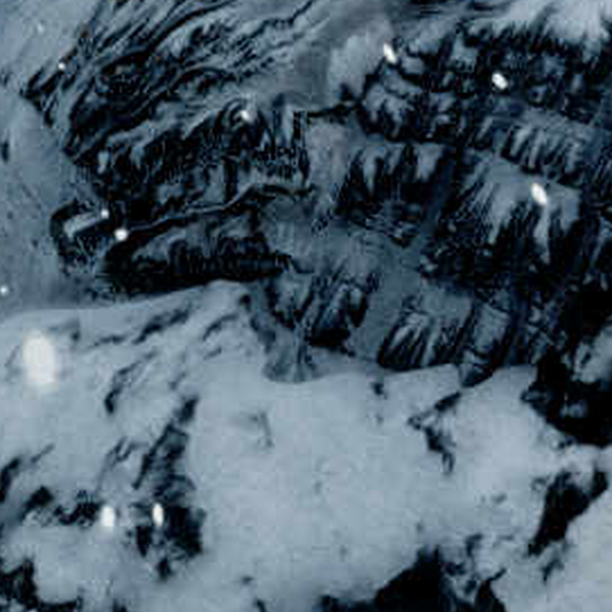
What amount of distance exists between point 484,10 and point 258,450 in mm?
2555

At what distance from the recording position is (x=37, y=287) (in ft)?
16.3

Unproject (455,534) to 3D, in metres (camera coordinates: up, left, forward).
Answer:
(-0.98, -0.65, 3.35)

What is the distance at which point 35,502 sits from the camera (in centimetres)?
415

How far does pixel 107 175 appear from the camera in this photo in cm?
454

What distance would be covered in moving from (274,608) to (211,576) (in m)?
0.37

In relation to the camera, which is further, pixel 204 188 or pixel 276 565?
pixel 204 188

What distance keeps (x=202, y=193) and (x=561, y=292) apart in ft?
7.00

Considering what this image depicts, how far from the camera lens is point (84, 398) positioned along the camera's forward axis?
446 centimetres

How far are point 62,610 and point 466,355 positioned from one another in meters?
2.31

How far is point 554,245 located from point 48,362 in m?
3.17

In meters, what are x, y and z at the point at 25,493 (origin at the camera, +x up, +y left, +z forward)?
(-1.03, 1.59, 4.23)

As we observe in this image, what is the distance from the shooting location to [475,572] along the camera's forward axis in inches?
127

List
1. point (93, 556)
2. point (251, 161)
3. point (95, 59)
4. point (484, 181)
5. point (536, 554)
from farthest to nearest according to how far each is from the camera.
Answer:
1. point (95, 59)
2. point (251, 161)
3. point (93, 556)
4. point (484, 181)
5. point (536, 554)

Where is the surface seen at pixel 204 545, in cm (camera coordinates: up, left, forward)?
(-117, 51, 378)

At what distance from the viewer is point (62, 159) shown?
16.1ft

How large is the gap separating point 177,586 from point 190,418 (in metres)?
0.86

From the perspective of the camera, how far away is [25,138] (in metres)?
5.12

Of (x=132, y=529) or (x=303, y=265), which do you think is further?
(x=303, y=265)

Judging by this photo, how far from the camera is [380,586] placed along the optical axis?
3.38 metres

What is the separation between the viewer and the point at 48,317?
4.92 metres

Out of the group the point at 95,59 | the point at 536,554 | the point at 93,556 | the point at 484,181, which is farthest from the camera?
the point at 95,59
